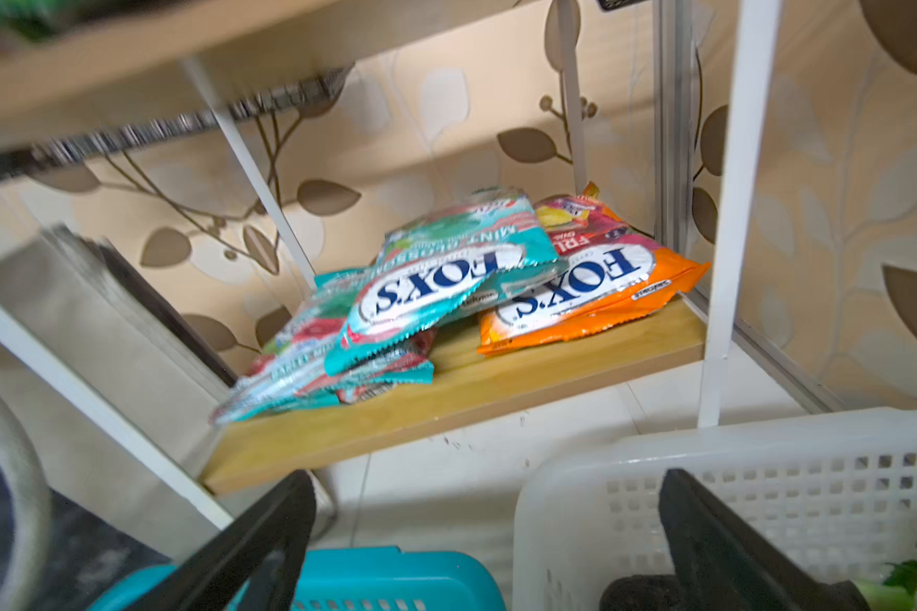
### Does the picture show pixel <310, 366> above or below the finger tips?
above

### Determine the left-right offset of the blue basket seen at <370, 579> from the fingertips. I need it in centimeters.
left by 6.1

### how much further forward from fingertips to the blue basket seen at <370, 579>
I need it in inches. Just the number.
1.5

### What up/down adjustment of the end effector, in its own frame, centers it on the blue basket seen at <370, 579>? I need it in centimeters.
down by 12.1

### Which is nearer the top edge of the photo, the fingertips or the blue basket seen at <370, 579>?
the fingertips

